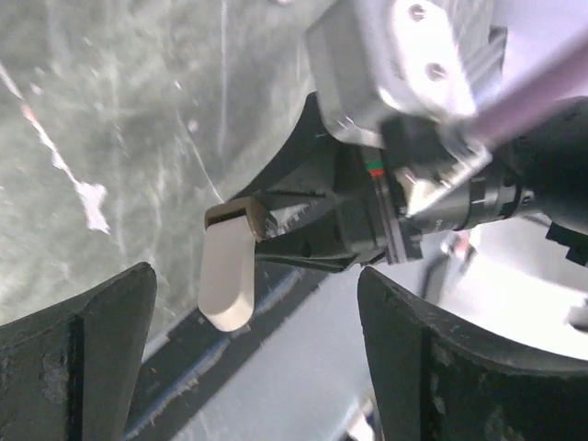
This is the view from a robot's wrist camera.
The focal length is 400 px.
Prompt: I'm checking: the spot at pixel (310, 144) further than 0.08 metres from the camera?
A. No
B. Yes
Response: B.

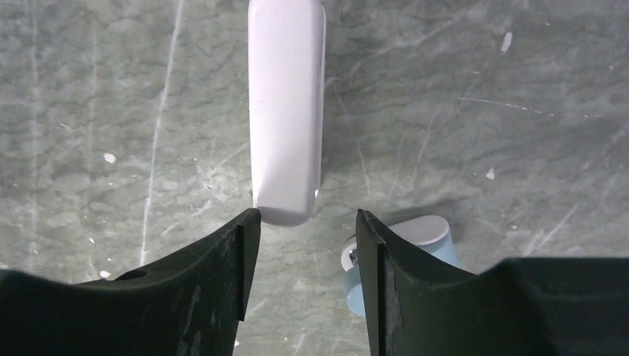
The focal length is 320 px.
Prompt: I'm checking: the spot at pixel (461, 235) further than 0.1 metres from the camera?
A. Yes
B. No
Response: A.

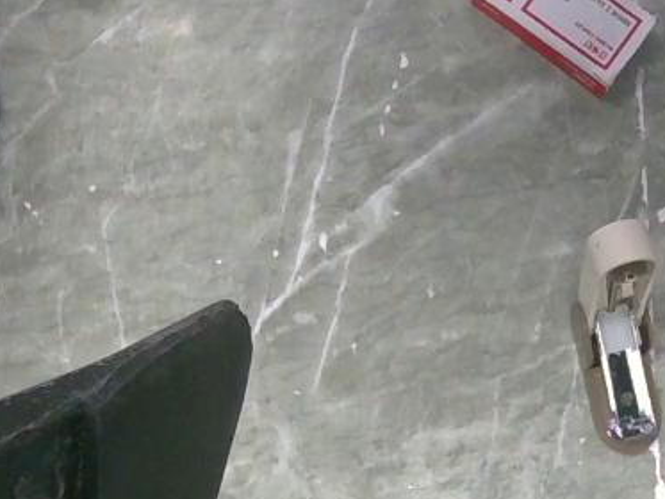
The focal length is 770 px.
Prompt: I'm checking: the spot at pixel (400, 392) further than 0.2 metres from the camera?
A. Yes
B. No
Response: A.

